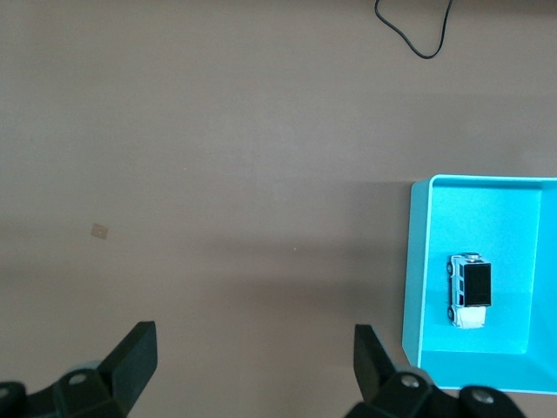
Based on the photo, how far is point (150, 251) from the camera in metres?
0.602

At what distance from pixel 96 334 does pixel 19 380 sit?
0.174 m

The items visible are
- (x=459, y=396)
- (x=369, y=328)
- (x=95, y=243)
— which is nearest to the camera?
(x=459, y=396)

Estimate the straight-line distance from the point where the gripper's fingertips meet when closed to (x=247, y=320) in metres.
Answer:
0.465

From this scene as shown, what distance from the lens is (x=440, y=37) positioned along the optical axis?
22.04 inches

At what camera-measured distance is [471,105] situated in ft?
1.857

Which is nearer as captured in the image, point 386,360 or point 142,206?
point 386,360

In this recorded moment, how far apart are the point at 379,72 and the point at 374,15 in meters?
0.095

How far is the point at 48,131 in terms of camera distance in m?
0.593

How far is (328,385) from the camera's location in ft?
2.001

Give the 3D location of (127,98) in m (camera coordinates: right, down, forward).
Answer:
(-0.267, -0.195, 0.584)

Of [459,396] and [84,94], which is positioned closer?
[459,396]

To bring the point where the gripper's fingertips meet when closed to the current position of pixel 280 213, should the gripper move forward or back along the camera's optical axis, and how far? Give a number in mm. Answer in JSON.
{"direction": "forward", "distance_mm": 426}

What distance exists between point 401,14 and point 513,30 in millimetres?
187

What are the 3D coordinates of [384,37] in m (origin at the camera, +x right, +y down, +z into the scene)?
(0.174, -0.292, 0.563)

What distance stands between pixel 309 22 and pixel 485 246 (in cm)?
48.9

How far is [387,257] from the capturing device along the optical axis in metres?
0.590

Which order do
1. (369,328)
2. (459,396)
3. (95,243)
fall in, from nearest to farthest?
1. (459,396)
2. (369,328)
3. (95,243)

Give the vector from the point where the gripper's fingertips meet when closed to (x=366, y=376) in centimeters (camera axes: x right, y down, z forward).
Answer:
(4.3, 0.3, -3.8)

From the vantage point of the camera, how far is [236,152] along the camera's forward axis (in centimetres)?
58.5

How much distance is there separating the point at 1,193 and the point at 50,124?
157mm

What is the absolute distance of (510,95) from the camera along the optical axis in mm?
563

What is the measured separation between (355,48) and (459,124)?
0.220m

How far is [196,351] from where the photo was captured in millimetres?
613

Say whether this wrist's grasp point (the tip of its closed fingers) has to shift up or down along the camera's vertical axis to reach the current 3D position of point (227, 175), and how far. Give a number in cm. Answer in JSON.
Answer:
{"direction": "up", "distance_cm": 12.1}

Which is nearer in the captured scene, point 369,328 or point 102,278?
point 369,328

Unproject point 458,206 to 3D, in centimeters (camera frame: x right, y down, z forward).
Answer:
(30.6, -0.6, 57.7)
